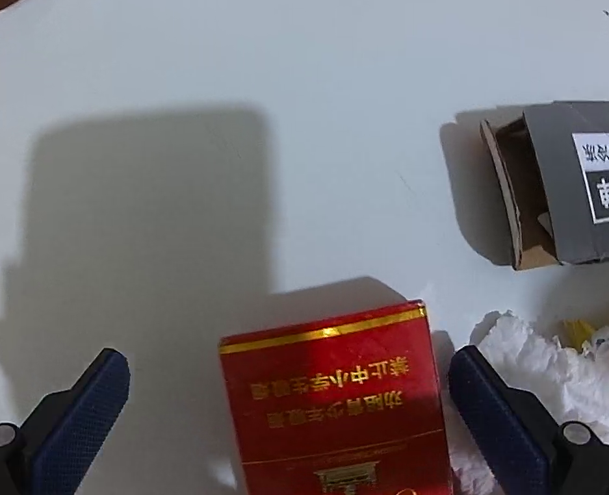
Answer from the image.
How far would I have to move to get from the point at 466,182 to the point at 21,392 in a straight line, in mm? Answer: ~185 mm
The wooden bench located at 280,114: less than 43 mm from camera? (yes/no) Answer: wooden bench not visible
